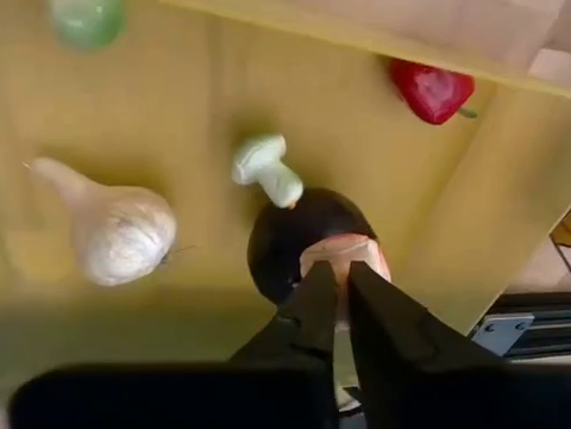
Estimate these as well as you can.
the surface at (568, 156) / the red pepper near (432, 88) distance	66 mm
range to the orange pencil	can't see any orange pencil
